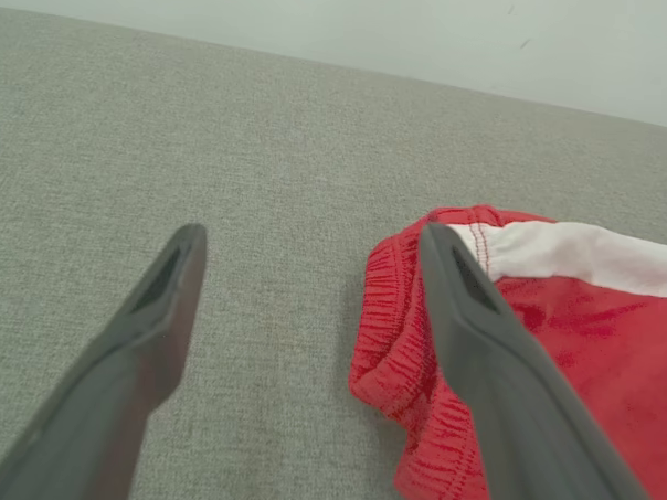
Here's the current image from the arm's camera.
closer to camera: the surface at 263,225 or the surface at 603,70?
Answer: the surface at 263,225
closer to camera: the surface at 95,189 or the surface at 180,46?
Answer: the surface at 95,189
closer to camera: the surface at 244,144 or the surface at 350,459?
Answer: the surface at 350,459
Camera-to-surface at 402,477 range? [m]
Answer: 0.179 meters
